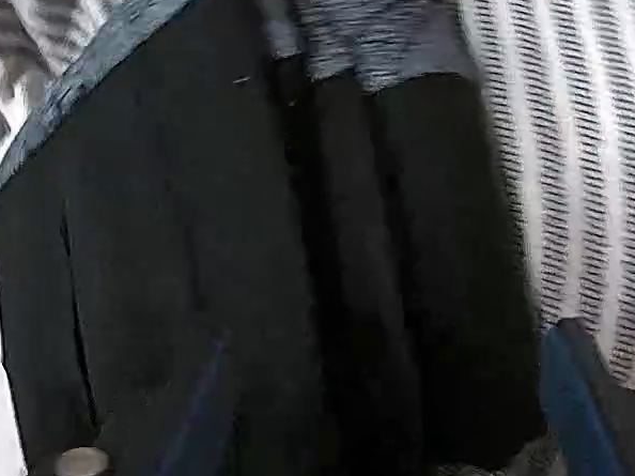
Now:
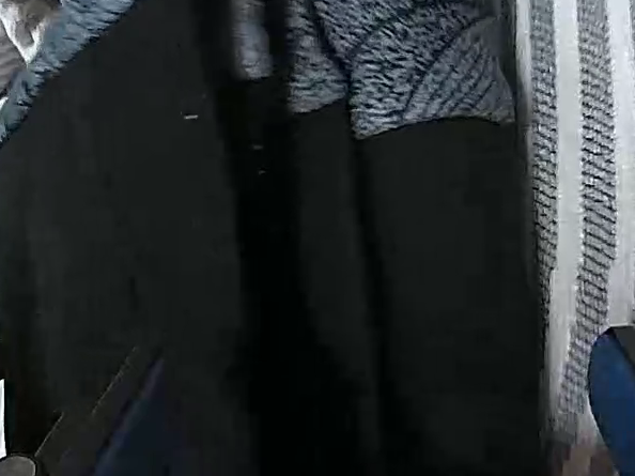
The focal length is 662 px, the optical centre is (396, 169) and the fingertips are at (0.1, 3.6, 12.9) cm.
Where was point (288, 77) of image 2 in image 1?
[308, 55]
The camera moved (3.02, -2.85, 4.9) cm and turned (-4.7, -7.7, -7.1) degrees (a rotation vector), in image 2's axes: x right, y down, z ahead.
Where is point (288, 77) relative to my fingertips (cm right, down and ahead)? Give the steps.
In image 1: (308, 55)
Lens distortion: small
Corrected for the turn = (308, 55) rotated by (4.7, 7.7, 7.1) degrees = (415, -5)
Disparity in x = 415 - 288 = 127 px
Pixels from centre = 415 - 396 = 19 px
Depth = (focal length * move right - pixels from centre * move ahead) / disparity = (662 * 3.02 - 19 * 4.9) / 127 = (1999.24 - 93.1) / 127 = 1906.14 / 127 = 15.0 cm
Right of the camera = (x - centre x) * depth / focal length = (288 - 396) * 15.0 / 662 = -2.4 cm
Down from the camera = (y - centre y) * depth / focal length = (77 - 169) * 15.0 / 662 = -2.1 cm
From the fingertips = (right, down, depth) - fingertips = (-2.4, -2.1, 15.0) - (0.1, 3.6, 12.9) = (-2.5, -5.7, 2.1) cm
If I closed now, would that point be between the fingertips? no
